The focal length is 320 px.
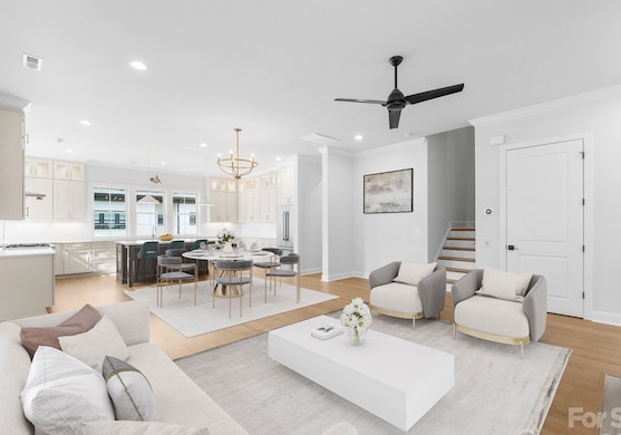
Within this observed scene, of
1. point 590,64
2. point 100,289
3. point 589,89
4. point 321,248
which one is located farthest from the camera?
point 321,248

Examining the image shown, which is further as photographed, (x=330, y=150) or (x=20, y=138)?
(x=330, y=150)

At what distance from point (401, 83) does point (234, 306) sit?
12.6 feet

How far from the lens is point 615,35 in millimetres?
2748

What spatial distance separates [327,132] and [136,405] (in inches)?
205

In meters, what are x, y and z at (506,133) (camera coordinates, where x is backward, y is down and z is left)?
(-4.70, -1.25, -2.93)

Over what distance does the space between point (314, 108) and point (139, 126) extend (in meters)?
3.04

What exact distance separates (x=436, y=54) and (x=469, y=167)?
215 inches

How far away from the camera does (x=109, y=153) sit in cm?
759

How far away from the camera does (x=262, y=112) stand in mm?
4817

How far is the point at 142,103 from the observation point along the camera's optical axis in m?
4.50

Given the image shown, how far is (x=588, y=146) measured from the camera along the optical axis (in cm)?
400

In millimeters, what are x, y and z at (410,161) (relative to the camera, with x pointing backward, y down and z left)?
(-6559, -1153, -2071)

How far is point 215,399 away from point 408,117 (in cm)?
451

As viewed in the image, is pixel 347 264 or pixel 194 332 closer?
pixel 194 332

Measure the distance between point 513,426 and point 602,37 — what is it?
3.33m

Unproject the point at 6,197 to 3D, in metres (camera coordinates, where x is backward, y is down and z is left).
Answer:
(-4.26, -0.24, 3.80)

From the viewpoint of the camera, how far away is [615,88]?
146 inches

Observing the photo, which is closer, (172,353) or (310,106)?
(172,353)

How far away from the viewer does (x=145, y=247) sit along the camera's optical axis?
6.48 metres

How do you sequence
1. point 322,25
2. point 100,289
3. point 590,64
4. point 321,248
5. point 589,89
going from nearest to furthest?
point 322,25 → point 590,64 → point 589,89 → point 100,289 → point 321,248

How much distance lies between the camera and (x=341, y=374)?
7.34 feet

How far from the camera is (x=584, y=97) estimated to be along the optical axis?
3.97m
